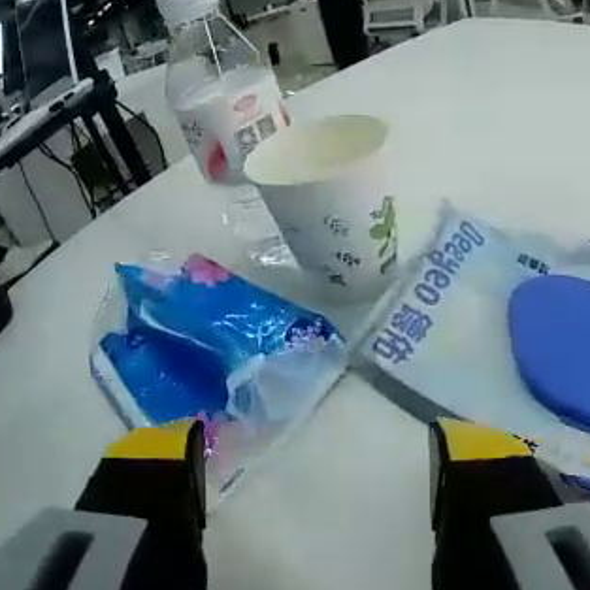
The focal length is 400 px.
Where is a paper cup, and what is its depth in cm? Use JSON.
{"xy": [298, 187], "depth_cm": 16.0}
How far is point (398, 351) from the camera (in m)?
0.159
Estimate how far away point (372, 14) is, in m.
2.426
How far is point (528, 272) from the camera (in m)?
0.173
